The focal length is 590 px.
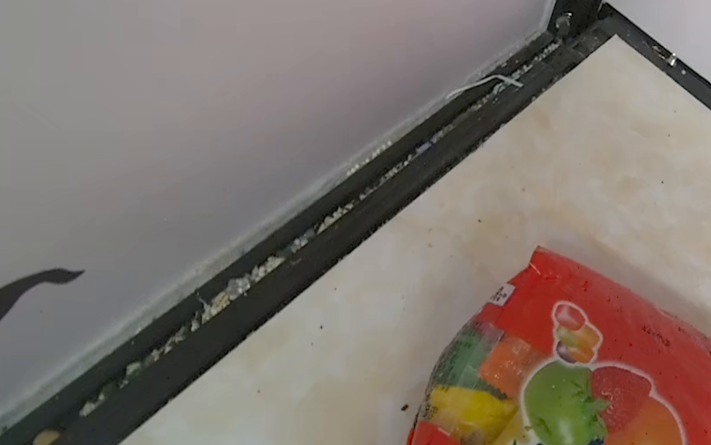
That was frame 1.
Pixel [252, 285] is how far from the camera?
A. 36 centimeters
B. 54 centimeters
A. 36 centimeters

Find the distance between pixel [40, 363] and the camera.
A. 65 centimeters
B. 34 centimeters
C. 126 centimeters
B. 34 centimeters

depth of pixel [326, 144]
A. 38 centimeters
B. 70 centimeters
A. 38 centimeters

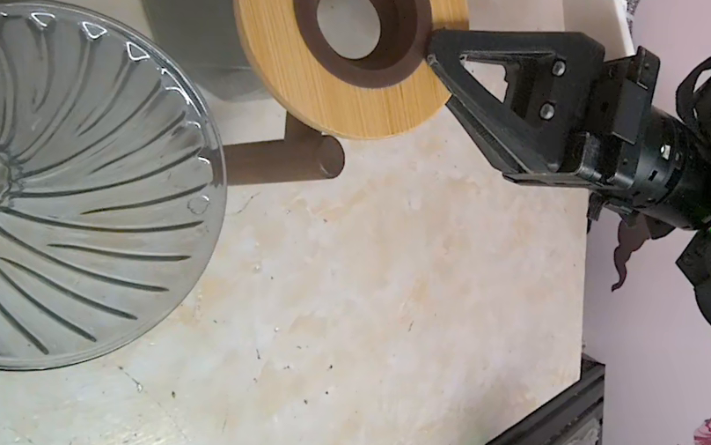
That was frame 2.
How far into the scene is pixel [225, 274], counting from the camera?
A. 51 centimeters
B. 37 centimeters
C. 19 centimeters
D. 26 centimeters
B. 37 centimeters

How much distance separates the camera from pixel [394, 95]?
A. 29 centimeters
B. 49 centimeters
A. 29 centimeters

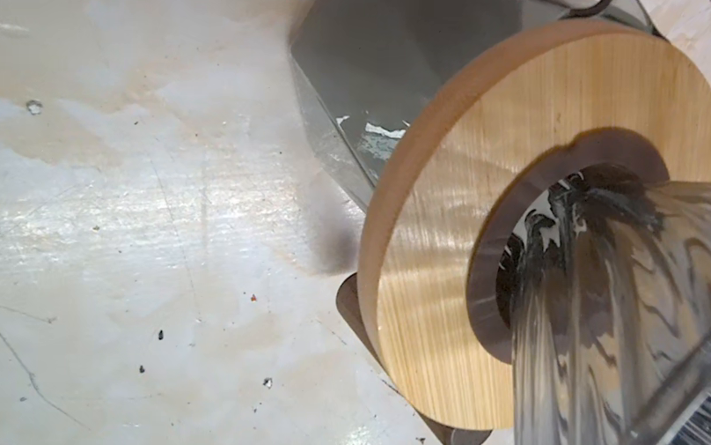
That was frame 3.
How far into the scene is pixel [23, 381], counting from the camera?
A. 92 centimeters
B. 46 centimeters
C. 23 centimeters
C. 23 centimeters

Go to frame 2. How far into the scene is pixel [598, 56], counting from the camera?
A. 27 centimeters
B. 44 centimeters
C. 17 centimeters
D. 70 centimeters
A. 27 centimeters

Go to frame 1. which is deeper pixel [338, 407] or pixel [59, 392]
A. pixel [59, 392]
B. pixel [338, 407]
A. pixel [59, 392]

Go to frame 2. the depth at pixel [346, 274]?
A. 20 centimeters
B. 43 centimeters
B. 43 centimeters

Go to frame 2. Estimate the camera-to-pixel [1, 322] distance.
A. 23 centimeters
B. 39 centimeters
A. 23 centimeters

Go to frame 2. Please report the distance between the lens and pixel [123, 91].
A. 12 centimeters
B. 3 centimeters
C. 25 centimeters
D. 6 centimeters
C. 25 centimeters

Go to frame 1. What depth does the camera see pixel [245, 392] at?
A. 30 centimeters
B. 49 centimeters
A. 30 centimeters

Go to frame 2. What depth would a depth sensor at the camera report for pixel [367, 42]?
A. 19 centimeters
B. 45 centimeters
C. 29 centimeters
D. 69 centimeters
C. 29 centimeters

